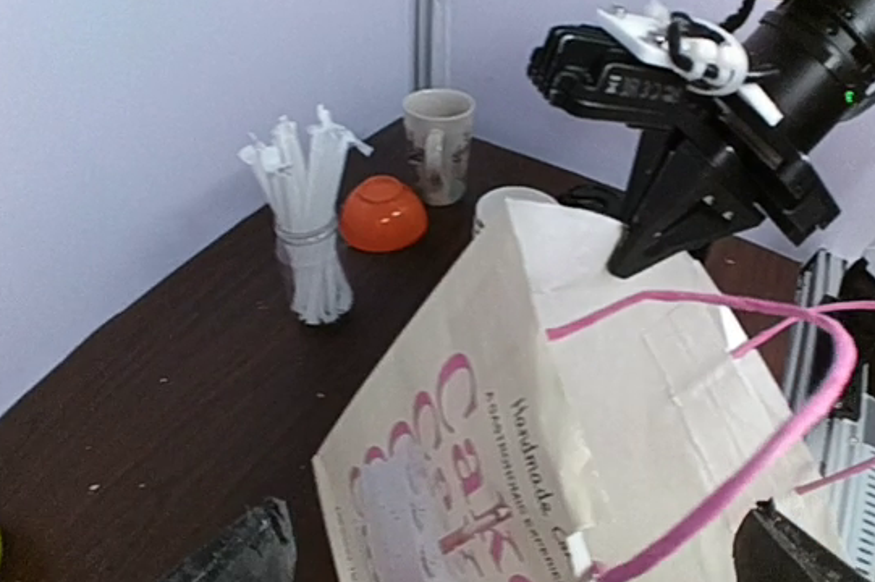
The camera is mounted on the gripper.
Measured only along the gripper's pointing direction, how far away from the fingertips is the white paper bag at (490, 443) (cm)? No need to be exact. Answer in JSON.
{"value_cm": 8}
